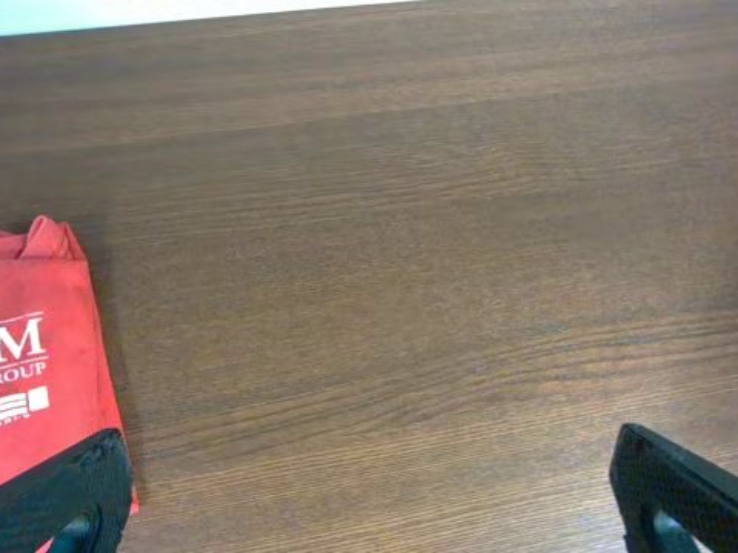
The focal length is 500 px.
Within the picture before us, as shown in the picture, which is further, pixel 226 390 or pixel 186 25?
pixel 186 25

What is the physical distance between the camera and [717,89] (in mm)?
496

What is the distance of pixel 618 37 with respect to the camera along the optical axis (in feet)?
1.71

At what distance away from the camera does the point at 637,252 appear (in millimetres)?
411

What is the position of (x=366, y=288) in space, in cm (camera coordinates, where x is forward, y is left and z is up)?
(38.5, 0.2, -0.9)

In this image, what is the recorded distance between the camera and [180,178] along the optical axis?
0.42 metres

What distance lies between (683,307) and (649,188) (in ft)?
0.38

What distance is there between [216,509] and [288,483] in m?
0.05

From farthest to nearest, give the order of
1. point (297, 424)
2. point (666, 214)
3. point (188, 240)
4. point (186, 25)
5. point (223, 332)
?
point (186, 25)
point (666, 214)
point (188, 240)
point (223, 332)
point (297, 424)

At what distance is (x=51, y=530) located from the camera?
74 mm

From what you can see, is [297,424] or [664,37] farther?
[664,37]

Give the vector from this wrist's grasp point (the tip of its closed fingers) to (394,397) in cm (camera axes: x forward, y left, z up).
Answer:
(25.6, -1.7, -5.1)

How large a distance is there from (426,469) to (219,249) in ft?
0.74

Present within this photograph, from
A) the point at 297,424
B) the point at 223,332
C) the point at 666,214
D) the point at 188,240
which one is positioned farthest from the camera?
the point at 666,214

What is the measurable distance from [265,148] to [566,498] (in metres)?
0.36

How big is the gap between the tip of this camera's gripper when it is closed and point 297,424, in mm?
258

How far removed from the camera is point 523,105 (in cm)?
47.4

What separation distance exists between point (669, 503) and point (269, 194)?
378mm

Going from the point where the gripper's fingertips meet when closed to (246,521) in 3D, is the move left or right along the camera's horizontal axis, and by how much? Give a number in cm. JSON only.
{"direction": "left", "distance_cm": 7.7}

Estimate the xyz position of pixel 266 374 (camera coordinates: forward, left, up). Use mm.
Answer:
(353, 72, -69)

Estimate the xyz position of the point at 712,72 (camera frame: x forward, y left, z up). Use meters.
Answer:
(0.506, -0.355, 0.210)

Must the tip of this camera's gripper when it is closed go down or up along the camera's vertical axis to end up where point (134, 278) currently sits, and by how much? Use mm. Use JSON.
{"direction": "up", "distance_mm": 32}

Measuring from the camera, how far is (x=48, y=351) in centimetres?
33.1

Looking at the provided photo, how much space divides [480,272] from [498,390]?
0.09 meters

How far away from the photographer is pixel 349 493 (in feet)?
1.06

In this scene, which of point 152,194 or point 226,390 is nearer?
point 226,390

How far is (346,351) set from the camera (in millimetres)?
363
